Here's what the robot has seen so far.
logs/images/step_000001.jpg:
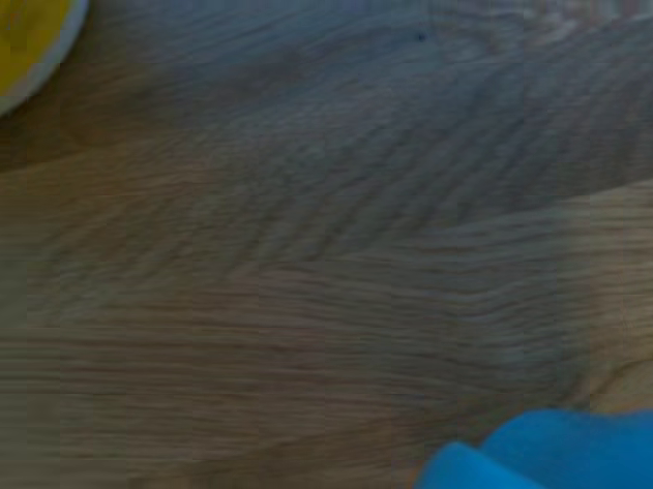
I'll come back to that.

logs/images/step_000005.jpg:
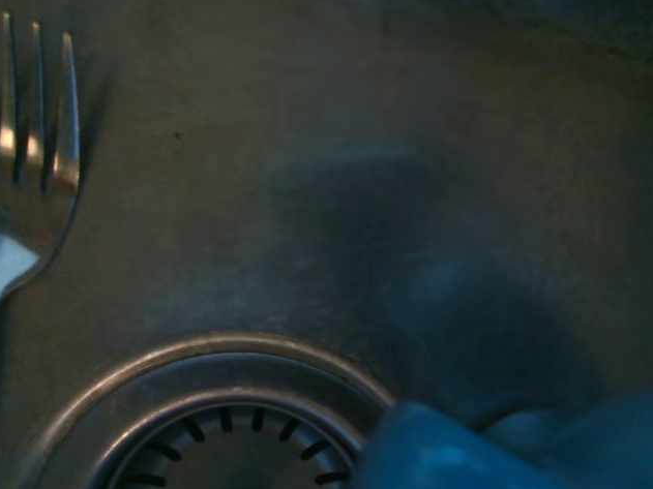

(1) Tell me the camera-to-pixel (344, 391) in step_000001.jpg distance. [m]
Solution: That's 0.183 m.
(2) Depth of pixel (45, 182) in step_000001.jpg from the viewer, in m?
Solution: It's about 0.195 m away.
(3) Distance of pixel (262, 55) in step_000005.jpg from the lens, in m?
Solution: It's roughly 0.189 m from the lens.
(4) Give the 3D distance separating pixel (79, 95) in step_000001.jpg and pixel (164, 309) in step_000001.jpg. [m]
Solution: Looks like 0.074 m.
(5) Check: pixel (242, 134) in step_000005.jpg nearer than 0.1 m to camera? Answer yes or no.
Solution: No.
